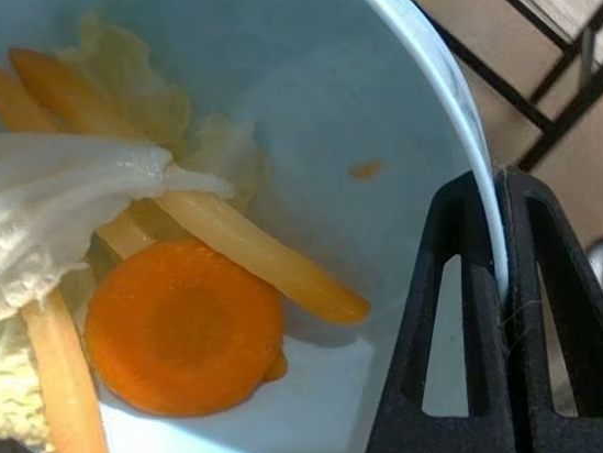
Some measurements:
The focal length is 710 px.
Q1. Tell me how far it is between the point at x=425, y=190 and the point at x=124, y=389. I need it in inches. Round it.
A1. 3 in

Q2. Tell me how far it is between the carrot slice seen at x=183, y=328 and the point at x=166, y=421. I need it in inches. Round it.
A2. 1 in

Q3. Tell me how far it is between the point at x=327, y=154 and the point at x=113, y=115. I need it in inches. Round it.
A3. 2 in

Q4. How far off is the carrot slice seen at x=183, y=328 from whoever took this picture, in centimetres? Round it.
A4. 16 cm

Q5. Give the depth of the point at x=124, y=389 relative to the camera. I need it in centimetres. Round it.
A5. 16 cm

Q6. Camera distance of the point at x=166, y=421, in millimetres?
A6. 171 mm

